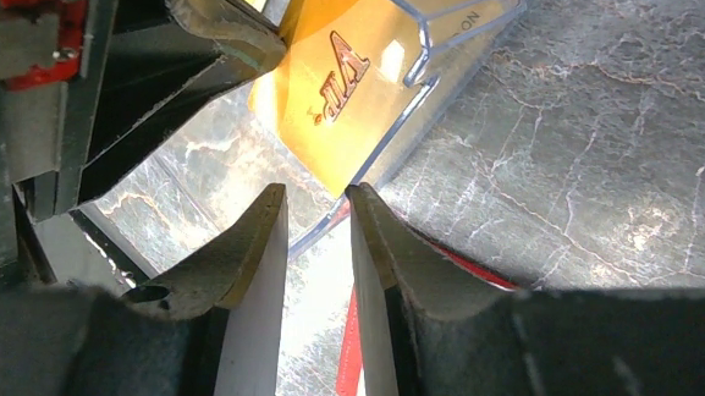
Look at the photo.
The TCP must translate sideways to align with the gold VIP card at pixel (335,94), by 0.5 cm to the right.
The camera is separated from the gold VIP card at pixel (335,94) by 16.3 cm.
